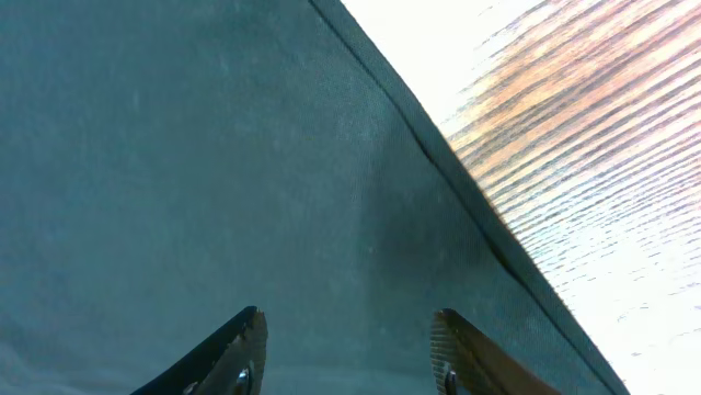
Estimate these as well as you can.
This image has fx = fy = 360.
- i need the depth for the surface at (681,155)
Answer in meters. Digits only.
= 0.123
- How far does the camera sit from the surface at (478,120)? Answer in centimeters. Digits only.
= 13.8
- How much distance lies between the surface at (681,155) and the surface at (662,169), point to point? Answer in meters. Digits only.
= 0.007
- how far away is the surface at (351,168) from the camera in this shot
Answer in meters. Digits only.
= 0.161
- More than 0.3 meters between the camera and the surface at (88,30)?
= No
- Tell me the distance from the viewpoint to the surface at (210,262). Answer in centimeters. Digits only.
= 20.6
